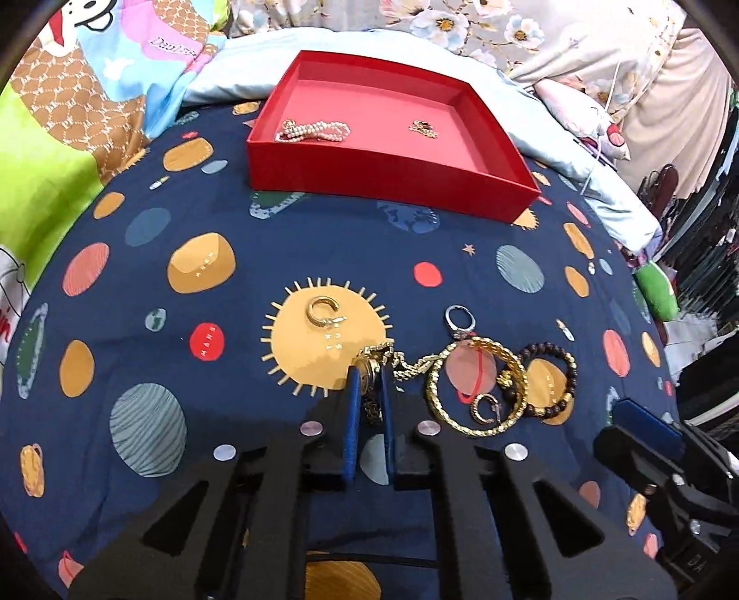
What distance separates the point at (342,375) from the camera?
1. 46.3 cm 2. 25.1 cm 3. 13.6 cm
3. 13.6 cm

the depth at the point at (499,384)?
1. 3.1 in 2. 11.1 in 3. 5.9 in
3. 5.9 in

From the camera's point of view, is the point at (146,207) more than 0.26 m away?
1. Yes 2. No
2. No

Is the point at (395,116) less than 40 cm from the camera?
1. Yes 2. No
1. Yes

